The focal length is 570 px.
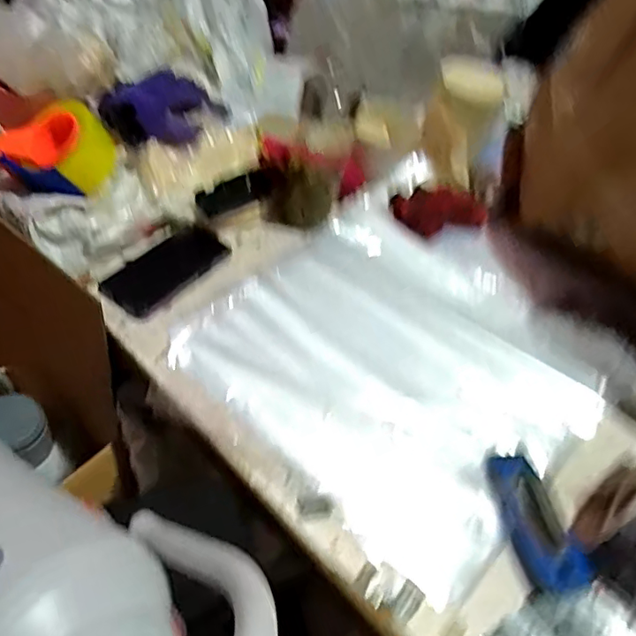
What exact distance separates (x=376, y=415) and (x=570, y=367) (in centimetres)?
24.3

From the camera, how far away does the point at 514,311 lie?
2.440 feet

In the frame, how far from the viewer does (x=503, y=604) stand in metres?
0.513

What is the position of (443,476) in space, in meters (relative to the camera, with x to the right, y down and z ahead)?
(0.121, 0.160, 0.580)

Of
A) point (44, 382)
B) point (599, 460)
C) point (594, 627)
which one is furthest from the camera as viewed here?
point (44, 382)

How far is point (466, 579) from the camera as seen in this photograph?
519 millimetres

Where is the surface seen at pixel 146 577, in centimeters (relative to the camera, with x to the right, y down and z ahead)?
(-10.0, 15.1, 31.0)

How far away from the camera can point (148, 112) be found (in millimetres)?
781

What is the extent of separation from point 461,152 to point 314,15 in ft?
1.691

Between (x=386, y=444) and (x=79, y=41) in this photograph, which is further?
(x=79, y=41)

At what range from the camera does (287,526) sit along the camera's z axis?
53.2cm

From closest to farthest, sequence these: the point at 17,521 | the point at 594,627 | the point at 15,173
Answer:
1. the point at 17,521
2. the point at 594,627
3. the point at 15,173

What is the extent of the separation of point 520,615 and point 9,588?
431 millimetres

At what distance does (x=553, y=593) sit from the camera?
0.528 m

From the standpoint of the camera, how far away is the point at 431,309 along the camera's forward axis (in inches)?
27.90

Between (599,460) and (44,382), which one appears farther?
(44,382)

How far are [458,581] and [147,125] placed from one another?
667mm

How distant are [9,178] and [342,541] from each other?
2.269 feet

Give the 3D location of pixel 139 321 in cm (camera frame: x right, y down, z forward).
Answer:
(-21.2, 0.5, 65.4)

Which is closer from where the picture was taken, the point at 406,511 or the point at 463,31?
the point at 406,511

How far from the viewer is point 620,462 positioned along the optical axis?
0.642 m

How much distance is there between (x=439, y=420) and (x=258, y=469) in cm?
19.8

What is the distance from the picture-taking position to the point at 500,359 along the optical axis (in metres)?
0.681
